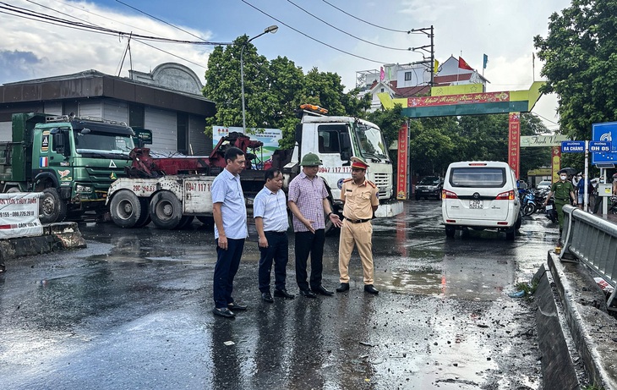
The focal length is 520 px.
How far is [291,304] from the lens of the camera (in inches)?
241

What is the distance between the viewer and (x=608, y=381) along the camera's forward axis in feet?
9.00

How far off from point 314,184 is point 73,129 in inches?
426

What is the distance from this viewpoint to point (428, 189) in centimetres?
3397

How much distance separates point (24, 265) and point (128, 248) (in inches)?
93.0

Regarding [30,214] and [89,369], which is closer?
[89,369]

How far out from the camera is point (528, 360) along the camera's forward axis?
4.31m

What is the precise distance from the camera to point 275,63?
30094mm

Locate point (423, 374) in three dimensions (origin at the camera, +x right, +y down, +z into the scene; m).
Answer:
(0.89, 1.39, 4.01)

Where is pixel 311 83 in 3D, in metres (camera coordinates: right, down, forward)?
(0.17, -6.46, 29.94)

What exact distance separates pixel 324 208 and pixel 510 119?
26805mm

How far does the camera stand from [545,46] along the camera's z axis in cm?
2292

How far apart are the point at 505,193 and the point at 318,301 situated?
707 cm

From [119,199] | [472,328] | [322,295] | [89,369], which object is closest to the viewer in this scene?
[89,369]

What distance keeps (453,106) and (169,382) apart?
30330 mm

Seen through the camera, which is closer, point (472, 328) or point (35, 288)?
point (472, 328)

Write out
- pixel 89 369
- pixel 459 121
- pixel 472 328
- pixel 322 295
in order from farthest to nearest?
1. pixel 459 121
2. pixel 322 295
3. pixel 472 328
4. pixel 89 369

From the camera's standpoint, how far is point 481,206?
1184cm

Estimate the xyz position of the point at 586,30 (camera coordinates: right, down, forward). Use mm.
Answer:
(11554, -6838, 21453)

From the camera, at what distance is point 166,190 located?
47.1 ft

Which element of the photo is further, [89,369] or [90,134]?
[90,134]

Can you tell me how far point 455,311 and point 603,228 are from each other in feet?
5.93

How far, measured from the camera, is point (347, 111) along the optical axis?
32031 mm
